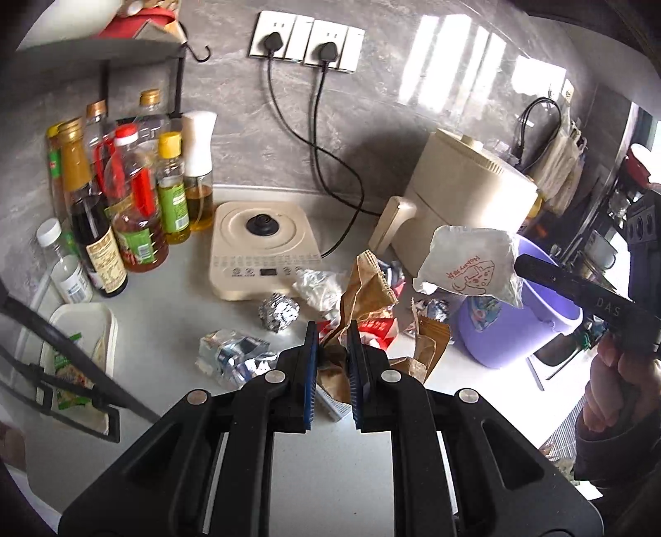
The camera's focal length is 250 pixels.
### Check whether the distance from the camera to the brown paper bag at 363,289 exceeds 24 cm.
No.

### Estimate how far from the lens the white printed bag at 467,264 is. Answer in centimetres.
~19.8 cm.

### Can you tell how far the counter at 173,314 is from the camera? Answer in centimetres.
~28.8 cm.

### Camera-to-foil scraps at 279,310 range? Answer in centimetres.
~29.5 cm.

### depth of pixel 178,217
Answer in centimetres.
~35.1 cm.

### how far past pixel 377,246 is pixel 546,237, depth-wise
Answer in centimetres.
~19.8 cm.

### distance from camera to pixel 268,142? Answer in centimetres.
~41.4 cm.

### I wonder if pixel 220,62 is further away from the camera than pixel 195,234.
No.

